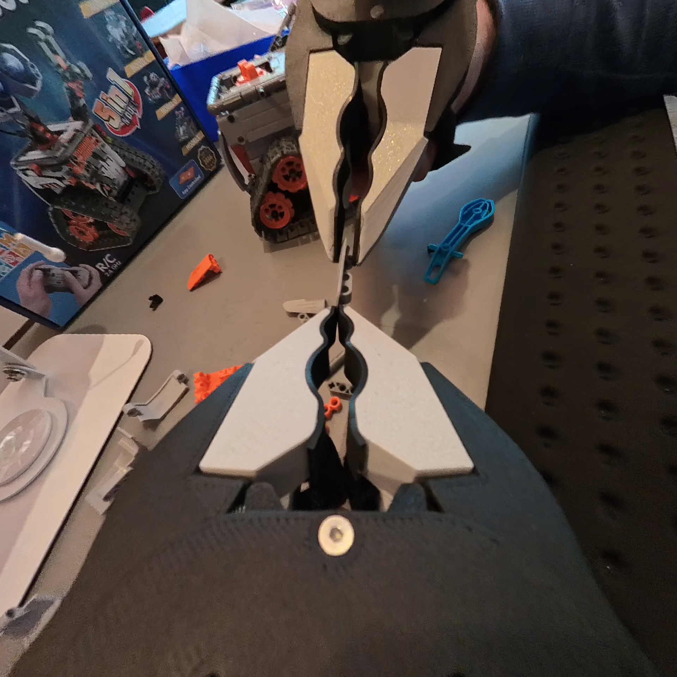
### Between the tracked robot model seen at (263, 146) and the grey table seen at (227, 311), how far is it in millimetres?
about 157 mm

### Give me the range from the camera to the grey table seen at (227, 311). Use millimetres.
about 273 mm

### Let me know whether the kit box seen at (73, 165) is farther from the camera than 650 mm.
no

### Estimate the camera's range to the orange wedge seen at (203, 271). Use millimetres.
about 295 mm

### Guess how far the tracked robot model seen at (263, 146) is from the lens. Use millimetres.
about 264 mm

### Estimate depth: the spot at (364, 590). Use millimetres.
about 43 mm

